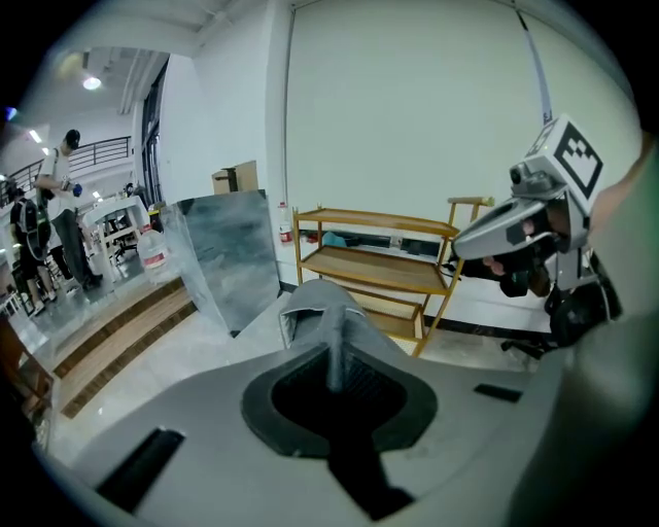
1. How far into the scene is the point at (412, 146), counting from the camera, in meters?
0.690 meters
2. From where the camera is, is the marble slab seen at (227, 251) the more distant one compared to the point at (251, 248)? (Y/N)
N
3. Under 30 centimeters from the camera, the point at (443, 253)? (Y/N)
N
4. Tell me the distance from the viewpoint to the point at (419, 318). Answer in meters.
0.797 meters
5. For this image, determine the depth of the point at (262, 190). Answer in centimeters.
86.6 centimeters
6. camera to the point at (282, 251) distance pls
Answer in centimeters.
112.3 centimeters
